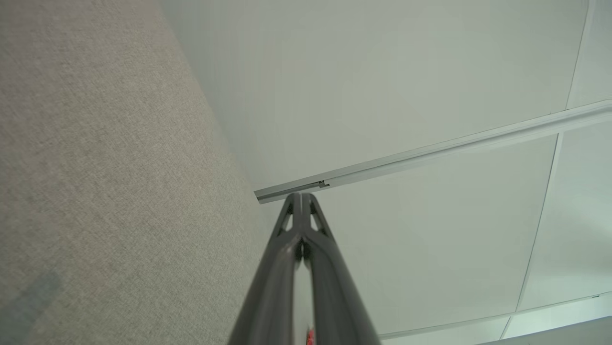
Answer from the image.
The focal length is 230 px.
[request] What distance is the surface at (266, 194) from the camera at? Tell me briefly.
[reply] From where the picture was taken, the surface at (266, 194) is about 32 inches away.
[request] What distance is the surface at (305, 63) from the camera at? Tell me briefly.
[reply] From where the picture was taken, the surface at (305, 63) is about 24 inches away.
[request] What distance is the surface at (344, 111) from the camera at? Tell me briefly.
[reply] From where the picture was taken, the surface at (344, 111) is about 27 inches away.
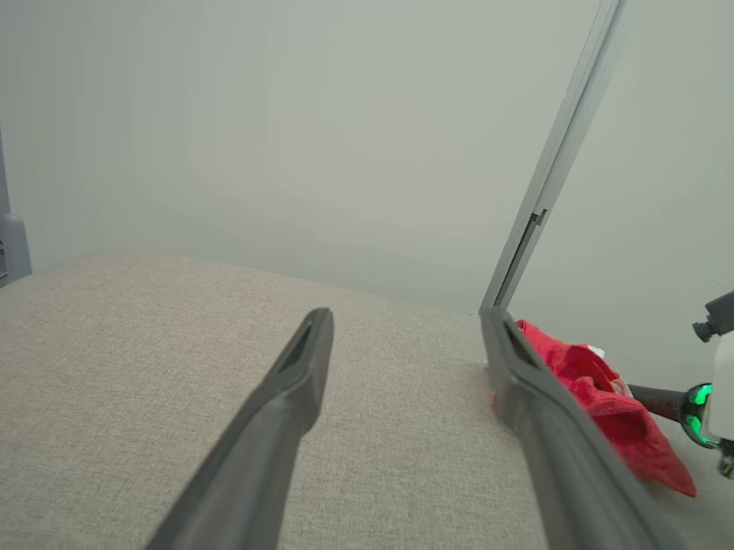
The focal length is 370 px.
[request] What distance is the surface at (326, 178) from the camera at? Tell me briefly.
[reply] From where the picture was taken, the surface at (326, 178) is about 29 inches away.
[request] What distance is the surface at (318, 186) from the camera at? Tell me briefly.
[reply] From where the picture was taken, the surface at (318, 186) is about 29 inches away.
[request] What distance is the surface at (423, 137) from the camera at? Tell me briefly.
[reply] From where the picture was taken, the surface at (423, 137) is about 27 inches away.
